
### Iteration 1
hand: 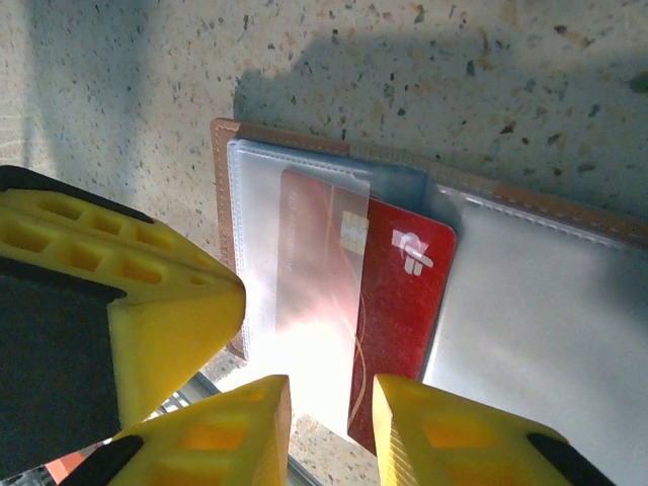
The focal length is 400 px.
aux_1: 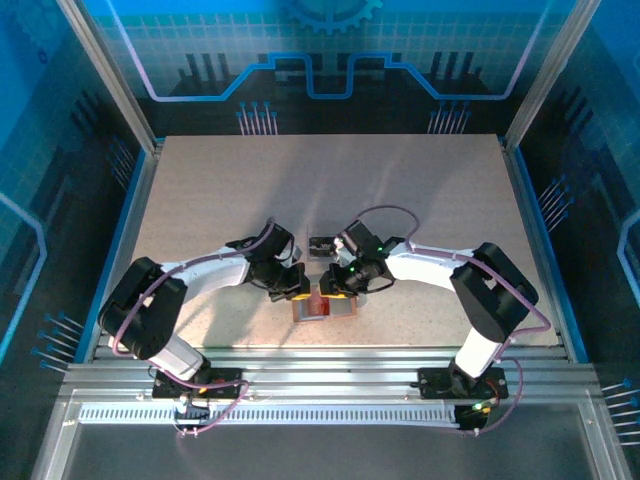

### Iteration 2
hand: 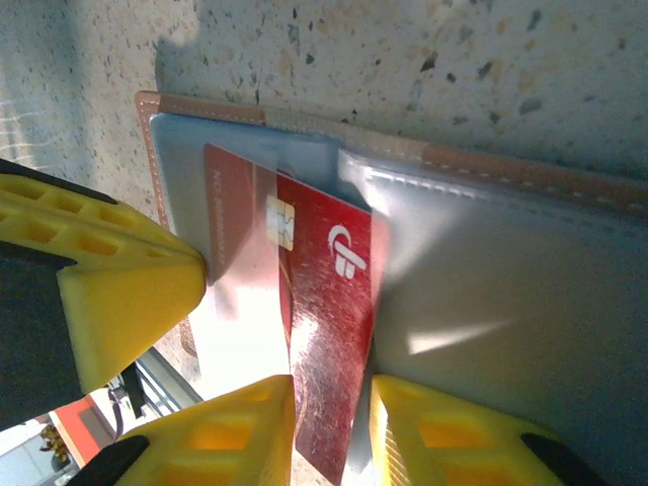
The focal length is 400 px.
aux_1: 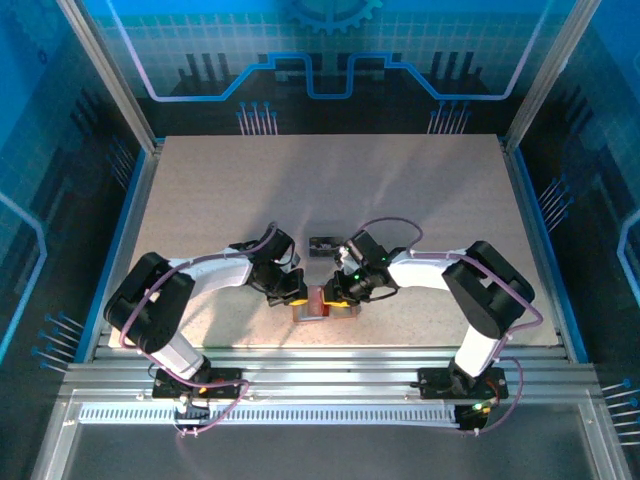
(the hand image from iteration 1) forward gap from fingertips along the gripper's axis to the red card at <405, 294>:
1.7 centimeters
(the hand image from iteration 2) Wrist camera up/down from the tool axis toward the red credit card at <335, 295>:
Up
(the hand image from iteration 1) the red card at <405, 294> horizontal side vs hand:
Right
